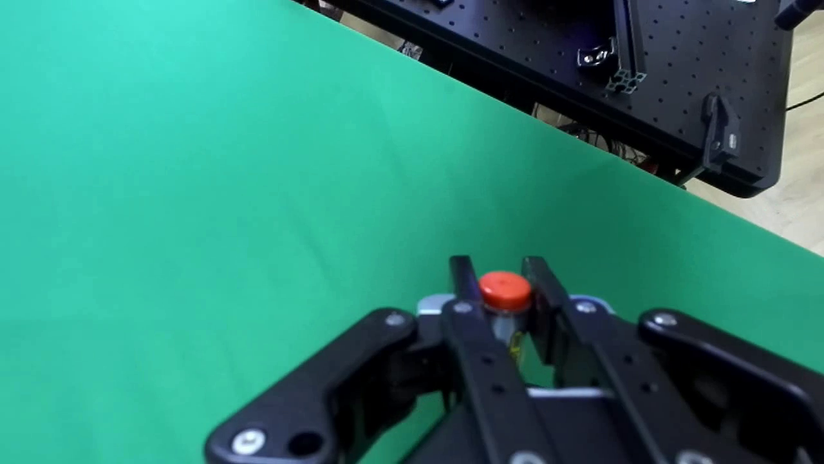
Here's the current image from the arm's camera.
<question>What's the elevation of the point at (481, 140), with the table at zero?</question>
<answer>0.000 metres</answer>
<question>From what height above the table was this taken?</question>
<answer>0.366 metres</answer>
